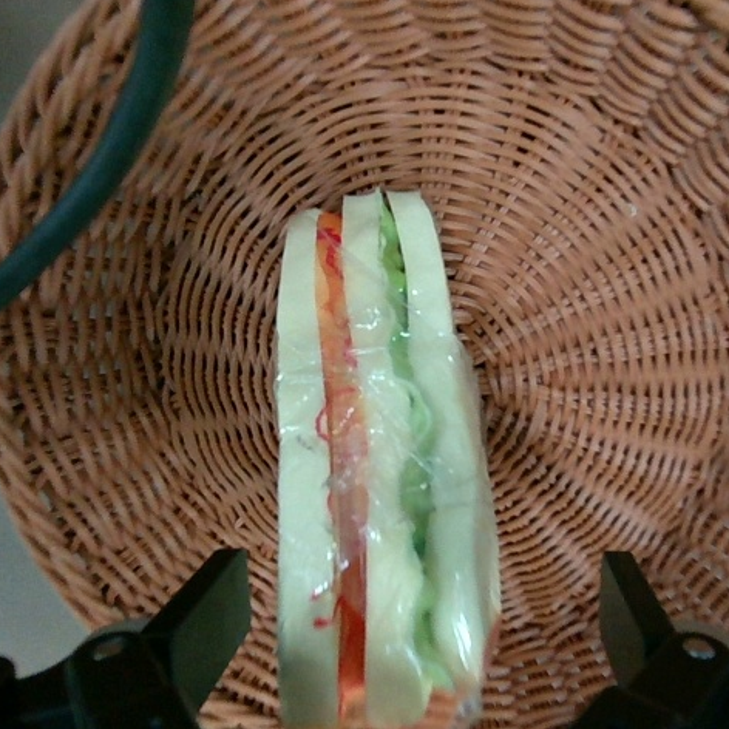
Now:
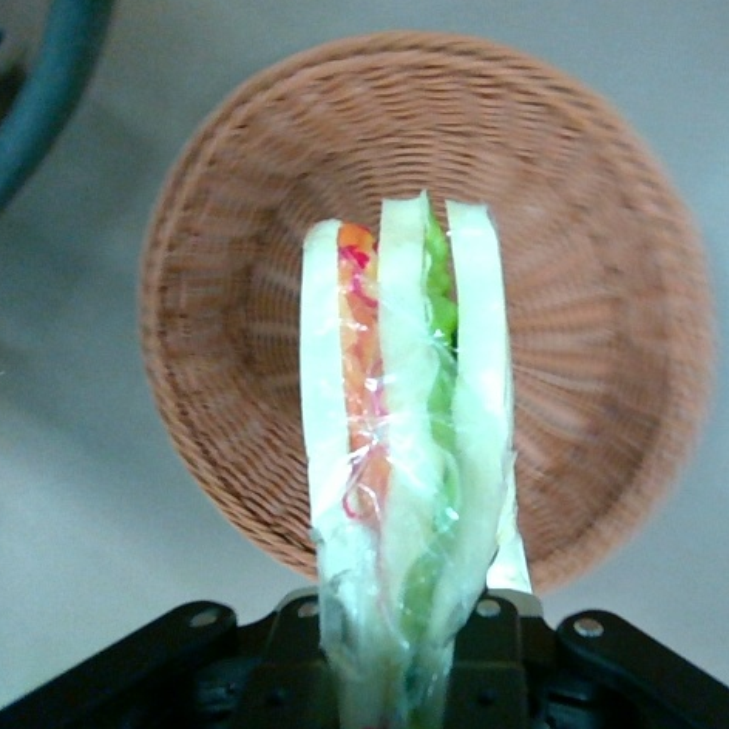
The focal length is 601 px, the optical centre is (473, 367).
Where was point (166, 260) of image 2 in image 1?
[17, 219]
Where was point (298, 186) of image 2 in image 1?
[256, 126]
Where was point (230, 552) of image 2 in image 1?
hidden
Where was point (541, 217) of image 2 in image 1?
[638, 216]
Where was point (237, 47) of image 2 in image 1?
out of view
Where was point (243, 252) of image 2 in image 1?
[161, 221]
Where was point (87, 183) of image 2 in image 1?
out of view
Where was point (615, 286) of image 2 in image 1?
out of view
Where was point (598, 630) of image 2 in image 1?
on the gripper
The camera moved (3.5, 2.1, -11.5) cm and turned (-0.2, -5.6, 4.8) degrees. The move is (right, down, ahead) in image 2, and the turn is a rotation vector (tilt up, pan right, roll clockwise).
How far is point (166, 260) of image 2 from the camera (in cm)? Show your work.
In image 1: (17, 219)
Lens distortion: small
With the camera's turn undone = (17, 219) rotated by (0.2, 5.6, -4.8) degrees = (93, 260)
Parallax in x = 93 - 166 = -73 px
Pixels from centre = 93 - 473 = -380 px
Depth = (focal length * move right - pixels from centre * move ahead) / parallax = (601 * 3.5 - (-380) * (-11.5)) / (-73) = (2103.5 - 4370) / (-73) = -2266.5 / (-73) = 31.0 cm
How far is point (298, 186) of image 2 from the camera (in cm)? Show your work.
In image 1: (256, 126)
Lens distortion: small
With the camera's turn undone = (256, 126) rotated by (0.2, 5.6, -4.8) degrees = (301, 147)
Parallax in y = 147 - 186 = -39 px
Pixels from centre = 147 - 367 = -220 px
Depth = (focal length * move down - pixels from centre * move ahead) / parallax = (601 * 2.1 - (-220) * (-11.5)) / (-39) = (1262.1 - 2530) / (-39) = -1267.9 / (-39) = 32.5 cm
